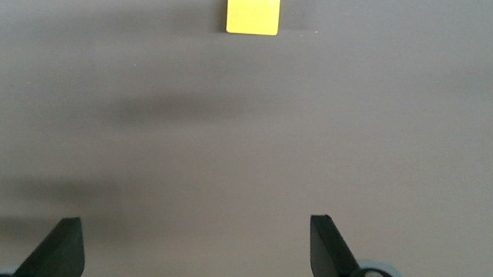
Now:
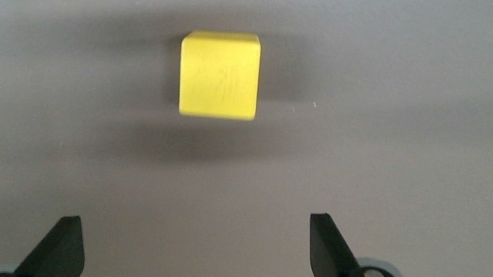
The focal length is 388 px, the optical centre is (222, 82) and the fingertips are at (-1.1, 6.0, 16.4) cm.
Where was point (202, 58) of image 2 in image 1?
out of view
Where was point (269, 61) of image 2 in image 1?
[284, 0]
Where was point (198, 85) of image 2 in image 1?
[239, 14]
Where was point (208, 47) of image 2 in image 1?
out of view
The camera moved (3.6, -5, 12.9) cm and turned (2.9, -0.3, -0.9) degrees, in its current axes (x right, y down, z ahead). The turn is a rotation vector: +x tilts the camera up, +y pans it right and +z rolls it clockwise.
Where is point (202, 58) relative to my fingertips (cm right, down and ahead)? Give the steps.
Same point in image 1: out of view, so can't triangulate
Estimated depth ≈ 25.5 cm
Right of the camera = (x − centre x) × depth / focal length = (202 − 222) × 25.5 / 388 = -1.3 cm
Down from the camera = (y − centre y) × depth / focal length = (58 − 82) × 25.5 / 388 = -1.6 cm
Offset = (right, down, depth) − fingertips = (-1.3, -1.6, 25.5) − (-1.1, 6.0, 16.4) = (-0.2, -7.6, 9.1) cm
Would the fingertips close on that exact spot? no
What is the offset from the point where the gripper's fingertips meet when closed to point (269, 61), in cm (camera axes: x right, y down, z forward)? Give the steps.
Same point in image 1: (284, 0)
Lens distortion: small
Without the rotation = (284, 0) rotated by (-2.9, 0.3, 0.9) degrees = (287, 21)
Parallax in y = 21 − 61 = -40 px
Pixels from centre = 21 − 82 = -61 px
Depth = (focal length × move down − pixels from centre × move ahead) / parallax = (388 × (-5) − (-61) × 12.9) / (-40) = (-1940 − (-786.9)) / (-40) = -1153.1 / (-40) = 28.8 cm
Right of the camera = (x − centre x) × depth / focal length = (269 − 222) × 28.8 / 388 = 3.5 cm
Down from the camera = (y − centre y) × depth / focal length = (61 − 82) × 28.8 / 388 = -1.6 cm
Offset = (right, down, depth) − fingertips = (3.5, -1.6, 28.8) − (-1.1, 6.0, 16.4) = (4.6, -7.6, 12.4) cm
Would the fingertips close on that exact spot? no
